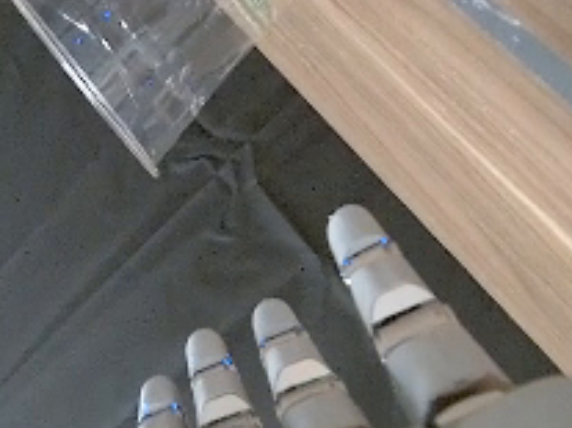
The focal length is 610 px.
The camera sees the spot at x=393, y=37 at a depth of 33.1 cm.
The camera sees the spot at x=244, y=158 at a depth of 55.0 cm.
The camera sees the spot at x=197, y=40 at a depth of 24.1 cm.
The camera sees the spot at x=399, y=106 at a depth of 38.5 cm.
The camera sees the spot at x=556, y=34 at a depth of 23.1 cm.
The camera sees the spot at x=473, y=28 at a depth of 26.8 cm.
